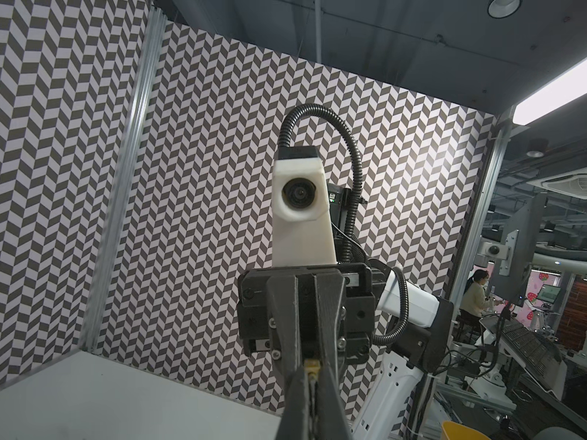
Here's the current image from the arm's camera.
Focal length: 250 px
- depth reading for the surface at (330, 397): 70 millimeters
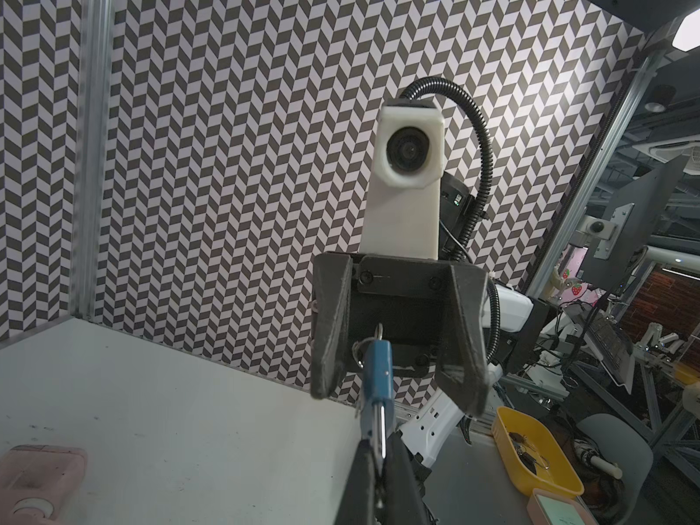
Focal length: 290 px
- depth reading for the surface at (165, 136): 667 millimeters
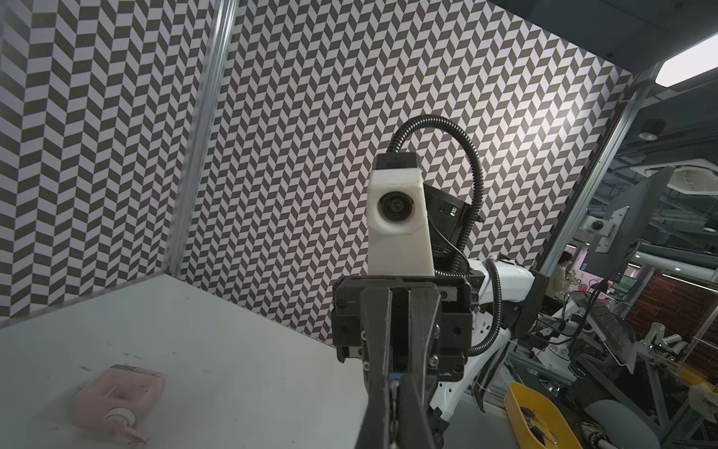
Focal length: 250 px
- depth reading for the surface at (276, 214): 726 millimeters
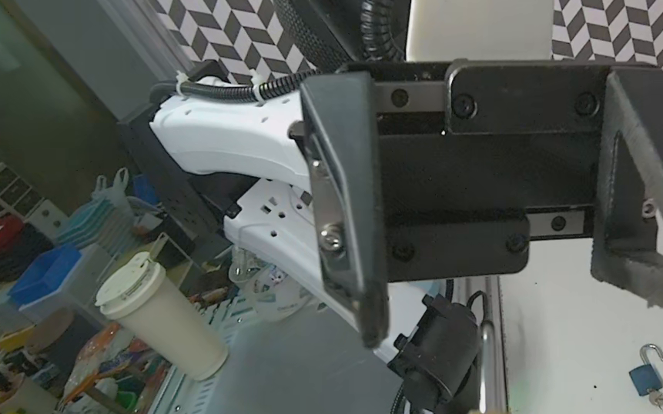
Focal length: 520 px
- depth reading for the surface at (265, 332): 848 millimeters
